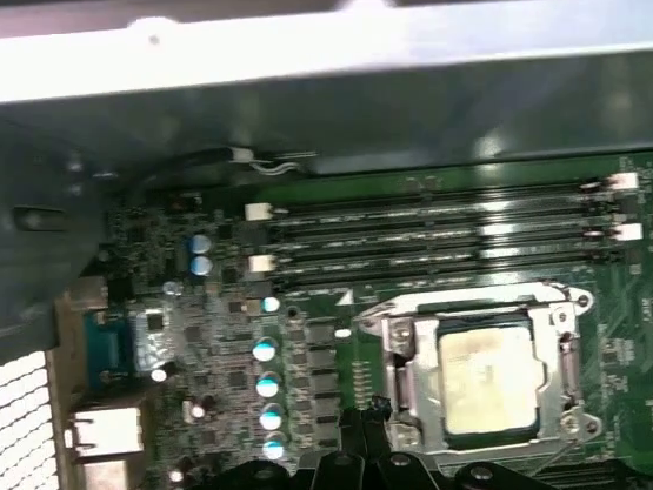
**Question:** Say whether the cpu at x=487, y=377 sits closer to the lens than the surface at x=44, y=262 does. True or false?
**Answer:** False.

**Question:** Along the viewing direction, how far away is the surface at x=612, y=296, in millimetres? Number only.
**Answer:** 204

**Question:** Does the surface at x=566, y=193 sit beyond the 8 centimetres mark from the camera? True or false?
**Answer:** True.

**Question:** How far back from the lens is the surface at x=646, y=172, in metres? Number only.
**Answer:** 0.204

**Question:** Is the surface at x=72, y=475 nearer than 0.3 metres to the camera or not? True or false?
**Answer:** True.

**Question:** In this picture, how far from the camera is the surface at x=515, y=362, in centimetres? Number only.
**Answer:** 19.5

